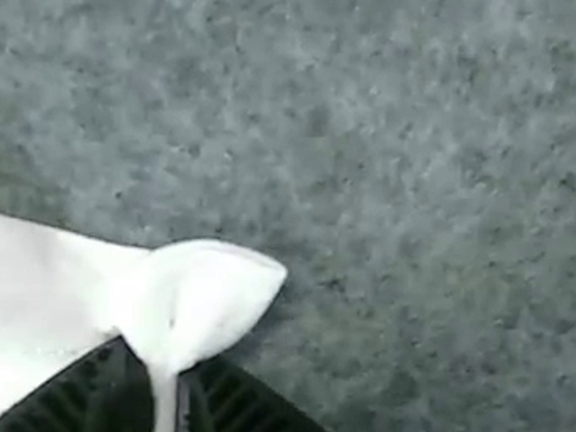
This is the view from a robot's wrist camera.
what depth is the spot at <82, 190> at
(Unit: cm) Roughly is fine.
Around 12 centimetres.
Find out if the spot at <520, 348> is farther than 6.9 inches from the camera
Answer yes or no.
No.
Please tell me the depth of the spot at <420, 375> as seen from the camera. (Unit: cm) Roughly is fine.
Around 13 centimetres.
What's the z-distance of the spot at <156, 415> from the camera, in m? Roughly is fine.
Around 0.12 metres.
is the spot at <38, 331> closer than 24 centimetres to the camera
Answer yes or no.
Yes.
